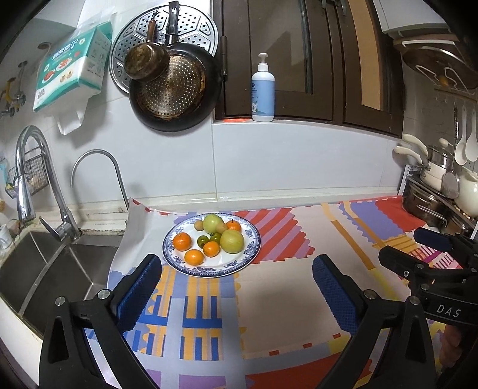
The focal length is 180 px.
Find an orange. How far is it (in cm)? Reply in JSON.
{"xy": [181, 242], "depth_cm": 36.9}
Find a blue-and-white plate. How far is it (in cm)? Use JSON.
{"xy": [224, 264], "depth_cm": 34.5}
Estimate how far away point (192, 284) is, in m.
0.305
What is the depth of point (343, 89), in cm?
43.5
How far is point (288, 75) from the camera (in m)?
0.430
